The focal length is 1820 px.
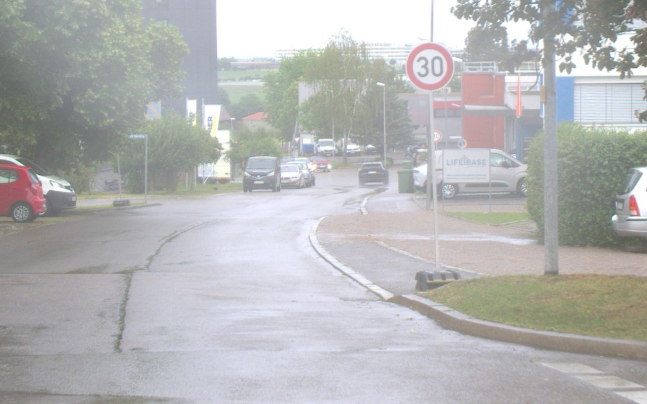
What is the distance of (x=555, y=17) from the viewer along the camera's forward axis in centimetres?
1770

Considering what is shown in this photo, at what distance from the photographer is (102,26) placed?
136 feet

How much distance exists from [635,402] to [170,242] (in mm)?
25256

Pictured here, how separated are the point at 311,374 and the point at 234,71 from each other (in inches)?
389

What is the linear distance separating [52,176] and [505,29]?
117ft

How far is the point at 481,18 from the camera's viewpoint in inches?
717

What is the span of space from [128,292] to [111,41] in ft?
69.8

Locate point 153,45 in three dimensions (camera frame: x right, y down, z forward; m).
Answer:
(-4.83, -4.43, 51.65)

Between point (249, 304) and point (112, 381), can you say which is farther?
point (249, 304)

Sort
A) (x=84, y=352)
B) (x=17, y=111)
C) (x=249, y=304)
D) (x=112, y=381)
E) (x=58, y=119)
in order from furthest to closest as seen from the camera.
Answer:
(x=58, y=119) > (x=17, y=111) > (x=249, y=304) > (x=84, y=352) > (x=112, y=381)

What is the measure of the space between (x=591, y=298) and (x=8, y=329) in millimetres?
5714

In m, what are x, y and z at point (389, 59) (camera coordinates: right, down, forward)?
(0.80, -1.72, 22.09)

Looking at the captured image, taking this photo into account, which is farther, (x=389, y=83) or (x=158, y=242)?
(x=158, y=242)

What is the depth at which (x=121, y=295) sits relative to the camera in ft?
71.1

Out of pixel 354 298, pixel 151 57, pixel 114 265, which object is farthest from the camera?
pixel 151 57

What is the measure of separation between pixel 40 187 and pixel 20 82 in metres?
4.46

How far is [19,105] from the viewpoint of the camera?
42.2m

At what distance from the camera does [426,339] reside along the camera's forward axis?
15.9m

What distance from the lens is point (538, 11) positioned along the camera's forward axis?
1797 centimetres

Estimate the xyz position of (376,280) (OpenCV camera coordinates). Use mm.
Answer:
(708, 1052, 24559)

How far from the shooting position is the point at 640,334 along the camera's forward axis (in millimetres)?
14924

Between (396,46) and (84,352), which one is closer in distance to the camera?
(84,352)

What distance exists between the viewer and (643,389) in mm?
11922
